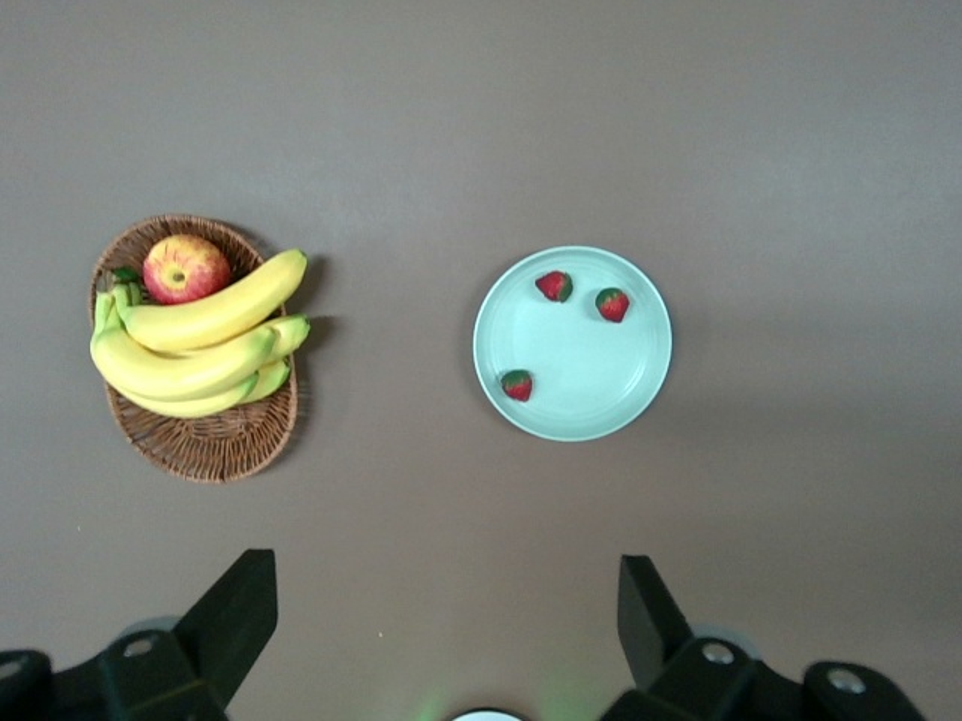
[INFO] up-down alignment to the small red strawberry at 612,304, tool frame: Up: 88 mm.
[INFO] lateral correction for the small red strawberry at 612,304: Right.
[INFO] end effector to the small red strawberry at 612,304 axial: 417 mm.
